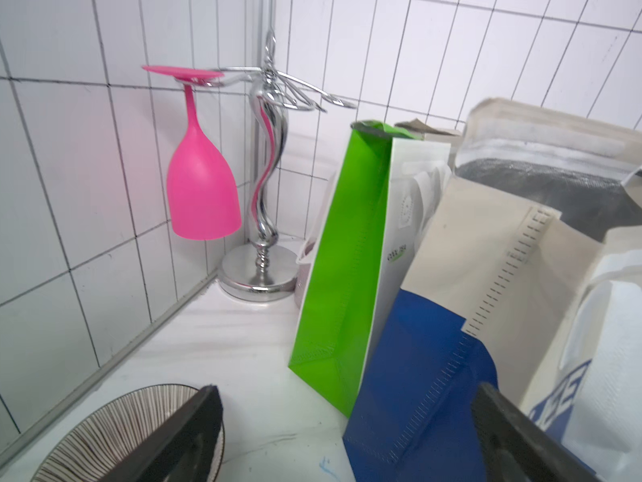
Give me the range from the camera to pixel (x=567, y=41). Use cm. about 41.6 cm
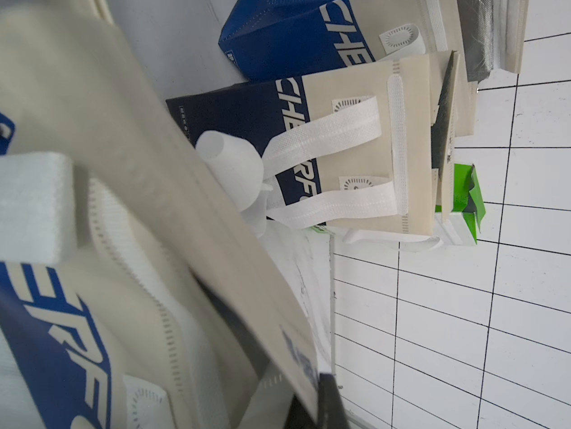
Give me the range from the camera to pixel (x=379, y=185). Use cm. about 22.1 cm
